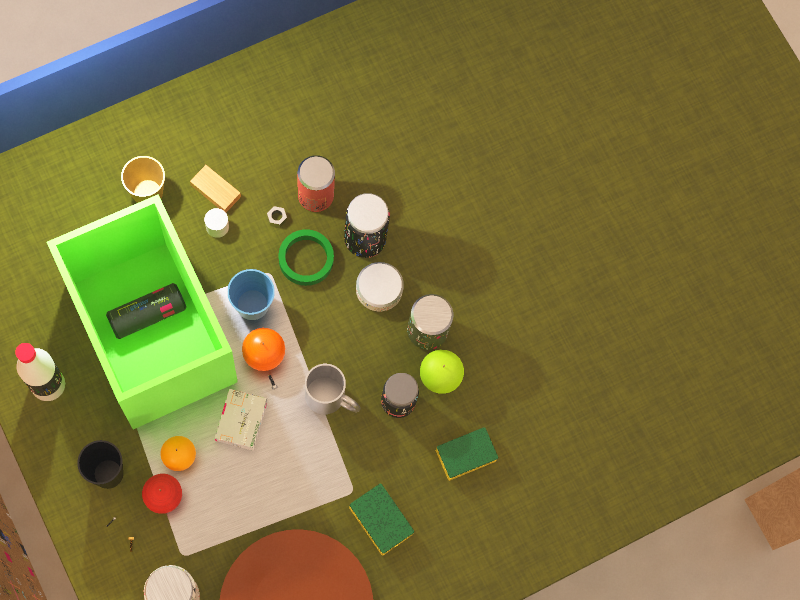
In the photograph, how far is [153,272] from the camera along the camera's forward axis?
108.08 inches

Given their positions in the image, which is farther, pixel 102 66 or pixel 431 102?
pixel 431 102

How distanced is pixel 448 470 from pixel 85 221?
2.616 feet

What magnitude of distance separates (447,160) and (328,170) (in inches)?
10.39

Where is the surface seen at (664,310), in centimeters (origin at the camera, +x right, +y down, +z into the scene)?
(48.3, 1.9, 278.6)

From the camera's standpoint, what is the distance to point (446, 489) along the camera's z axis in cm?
266.9

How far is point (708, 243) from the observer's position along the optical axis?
2.83m

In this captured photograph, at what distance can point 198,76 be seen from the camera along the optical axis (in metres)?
2.86

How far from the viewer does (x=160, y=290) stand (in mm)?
2689

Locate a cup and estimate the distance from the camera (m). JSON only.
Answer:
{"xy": [251, 293], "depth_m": 2.744}

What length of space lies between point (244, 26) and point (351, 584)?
102.7cm

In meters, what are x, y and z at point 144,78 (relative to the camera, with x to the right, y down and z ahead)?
(-0.469, -0.406, 2.797)

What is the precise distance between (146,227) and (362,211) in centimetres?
37.5

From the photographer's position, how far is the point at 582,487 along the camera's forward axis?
2.69 meters

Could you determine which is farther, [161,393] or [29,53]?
[29,53]

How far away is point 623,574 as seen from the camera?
3.58 m

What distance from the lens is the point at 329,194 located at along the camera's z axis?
273.7 cm

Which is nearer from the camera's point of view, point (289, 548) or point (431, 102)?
point (289, 548)
